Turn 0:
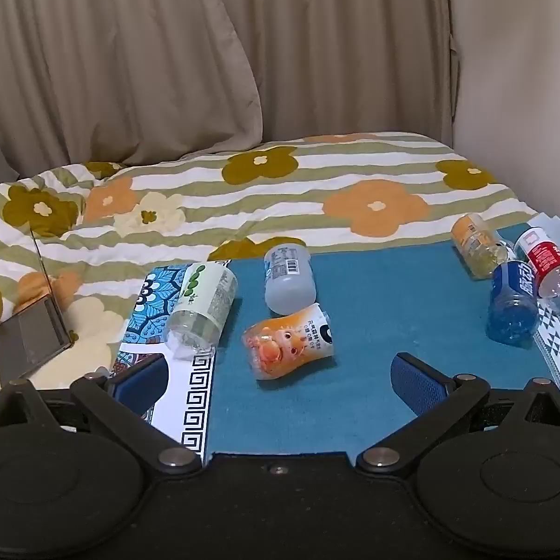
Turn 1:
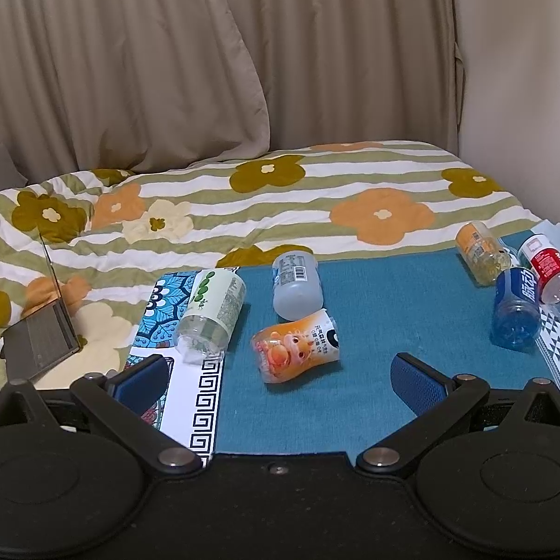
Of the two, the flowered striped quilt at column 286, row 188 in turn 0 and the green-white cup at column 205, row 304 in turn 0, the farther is the flowered striped quilt.
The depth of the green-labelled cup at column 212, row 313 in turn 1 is 383 mm.
